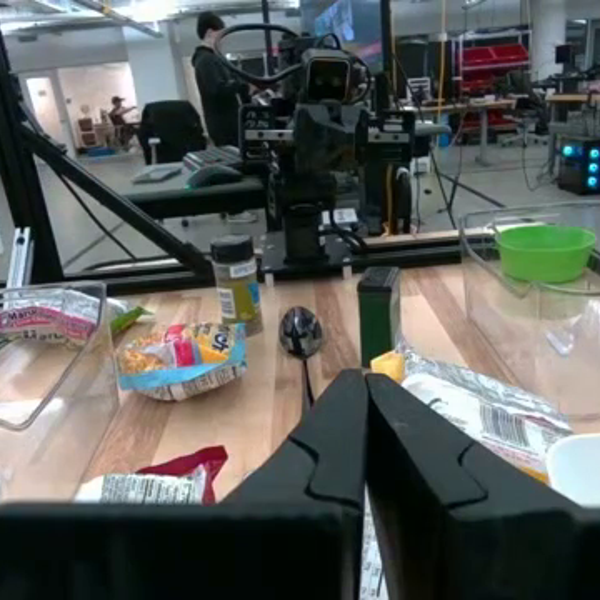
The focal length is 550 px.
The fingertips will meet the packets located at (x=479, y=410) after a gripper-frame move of 8 cm to the right, 11 cm down and 18 cm forward.
